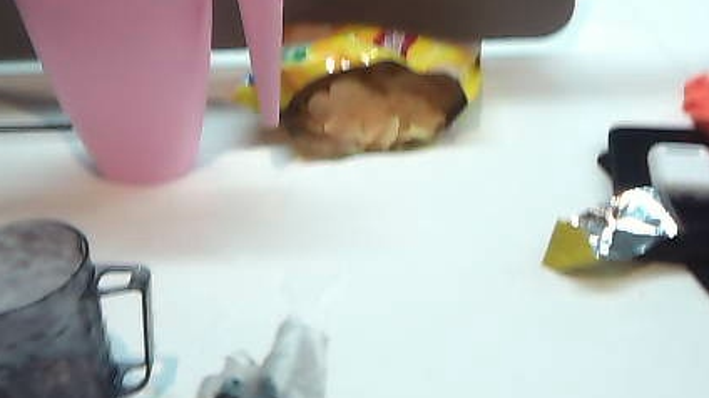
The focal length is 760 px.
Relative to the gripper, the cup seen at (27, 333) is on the left.
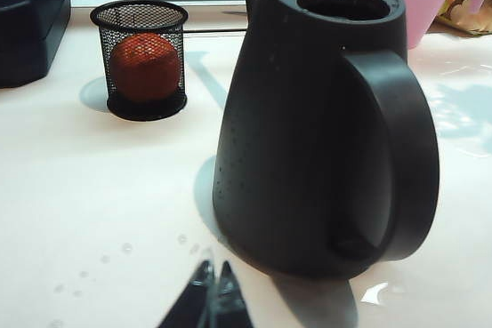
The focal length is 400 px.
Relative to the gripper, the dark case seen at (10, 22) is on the left.
